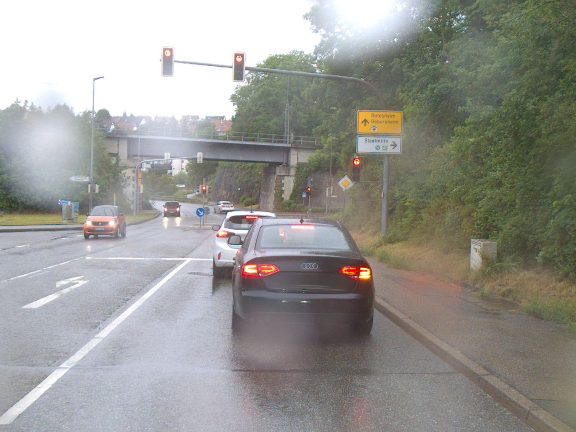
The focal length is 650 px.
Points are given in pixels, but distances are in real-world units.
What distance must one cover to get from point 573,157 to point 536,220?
1654mm

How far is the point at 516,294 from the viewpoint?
37.8 feet

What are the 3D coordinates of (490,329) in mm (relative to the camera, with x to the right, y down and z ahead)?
(2492, 1335, 8179)

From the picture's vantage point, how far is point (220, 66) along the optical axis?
2276cm

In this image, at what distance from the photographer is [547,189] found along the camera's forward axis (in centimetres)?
1206

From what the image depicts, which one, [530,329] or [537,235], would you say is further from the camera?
[537,235]

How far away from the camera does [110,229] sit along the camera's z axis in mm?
32131

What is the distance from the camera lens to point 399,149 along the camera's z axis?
76.3 ft

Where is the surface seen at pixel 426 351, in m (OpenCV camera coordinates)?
(1.51, 1.41, 7.18)

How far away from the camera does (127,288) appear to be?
12.2 meters

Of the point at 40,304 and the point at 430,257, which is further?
the point at 430,257

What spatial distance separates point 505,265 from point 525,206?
3.78 feet

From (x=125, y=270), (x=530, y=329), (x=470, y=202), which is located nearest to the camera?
(x=530, y=329)

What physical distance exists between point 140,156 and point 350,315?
66085 mm

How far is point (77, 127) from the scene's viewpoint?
230 feet

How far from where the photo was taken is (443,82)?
22774 millimetres

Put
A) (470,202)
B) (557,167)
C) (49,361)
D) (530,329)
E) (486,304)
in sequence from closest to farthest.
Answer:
(49,361)
(530,329)
(486,304)
(557,167)
(470,202)

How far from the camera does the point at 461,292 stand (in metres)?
12.2

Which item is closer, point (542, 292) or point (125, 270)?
point (542, 292)

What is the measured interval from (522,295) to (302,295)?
221 inches

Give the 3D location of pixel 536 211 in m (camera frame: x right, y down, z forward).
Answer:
(4.65, -0.09, 12.43)

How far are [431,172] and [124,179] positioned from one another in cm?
5244

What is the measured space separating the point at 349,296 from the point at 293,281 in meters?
0.65
